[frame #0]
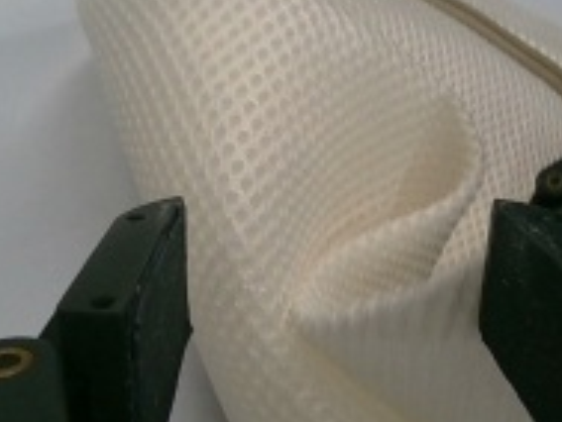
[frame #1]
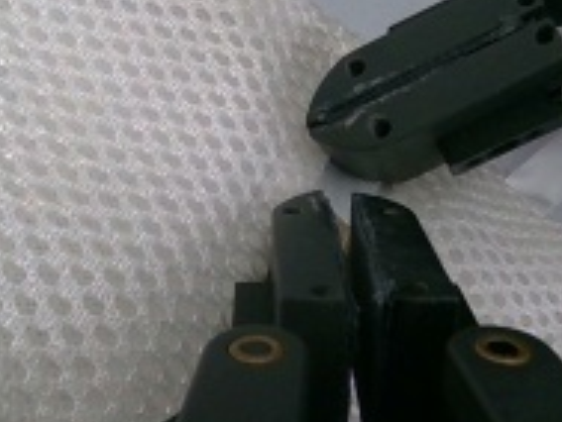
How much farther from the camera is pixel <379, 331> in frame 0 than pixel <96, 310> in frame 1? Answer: 0.043 meters.
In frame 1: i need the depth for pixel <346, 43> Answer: Approximately 0.128 meters.
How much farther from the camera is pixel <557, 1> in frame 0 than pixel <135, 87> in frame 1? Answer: 0.235 meters.
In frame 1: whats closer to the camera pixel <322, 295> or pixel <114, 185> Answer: Pixel <322, 295>.
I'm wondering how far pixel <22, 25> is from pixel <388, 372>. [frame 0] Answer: Approximately 0.165 meters.
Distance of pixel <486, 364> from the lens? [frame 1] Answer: Approximately 0.064 meters.
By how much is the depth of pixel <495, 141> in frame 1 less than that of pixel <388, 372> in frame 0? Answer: 0.041 meters.
